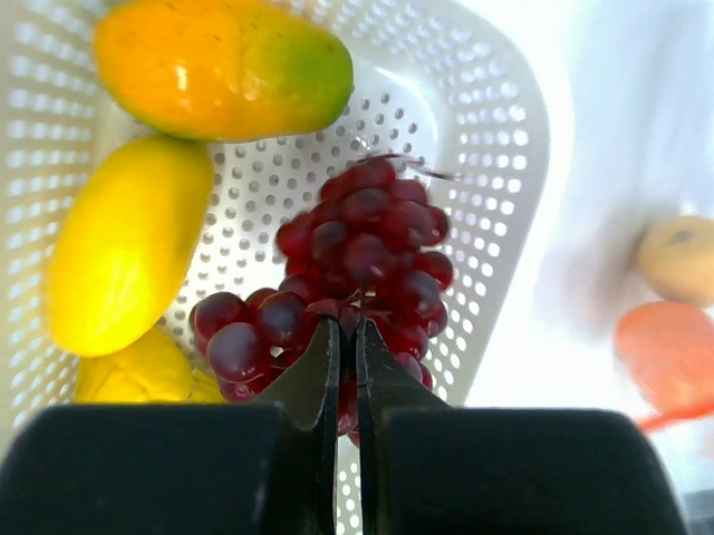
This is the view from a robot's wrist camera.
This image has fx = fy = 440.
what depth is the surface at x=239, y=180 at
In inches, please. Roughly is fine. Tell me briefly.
The surface at x=239, y=180 has a depth from the camera of 10 inches.

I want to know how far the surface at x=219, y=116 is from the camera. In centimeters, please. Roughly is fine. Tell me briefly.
Seen from the camera, the surface at x=219, y=116 lies at a depth of 18 centimeters.

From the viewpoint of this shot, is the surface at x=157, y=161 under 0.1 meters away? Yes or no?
No

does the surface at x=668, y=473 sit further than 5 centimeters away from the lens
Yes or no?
No

